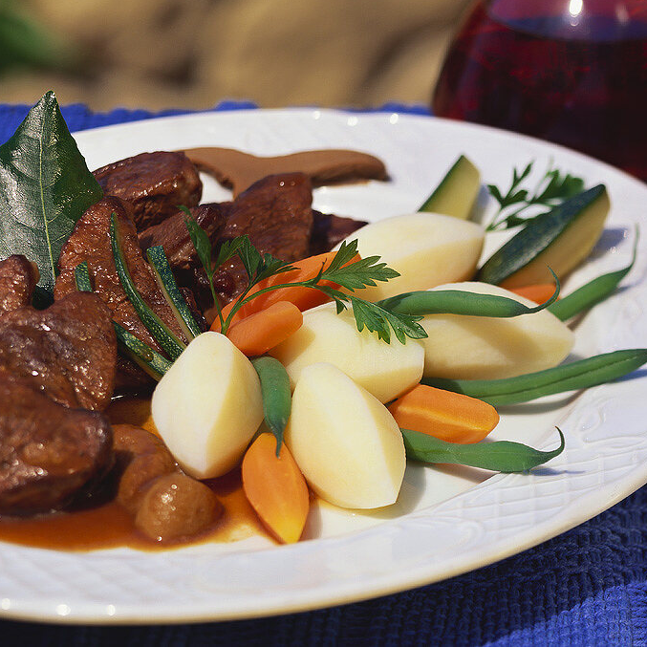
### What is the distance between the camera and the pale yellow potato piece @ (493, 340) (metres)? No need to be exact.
Around 0.50 m.

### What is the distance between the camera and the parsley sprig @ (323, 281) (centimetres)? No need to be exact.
Around 50 cm.

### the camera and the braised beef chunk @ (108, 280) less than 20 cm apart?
No.

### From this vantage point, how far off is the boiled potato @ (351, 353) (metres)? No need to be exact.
Around 0.47 m.

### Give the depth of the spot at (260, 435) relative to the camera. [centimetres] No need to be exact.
Around 46 cm.

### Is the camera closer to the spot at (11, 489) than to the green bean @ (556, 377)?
Yes.

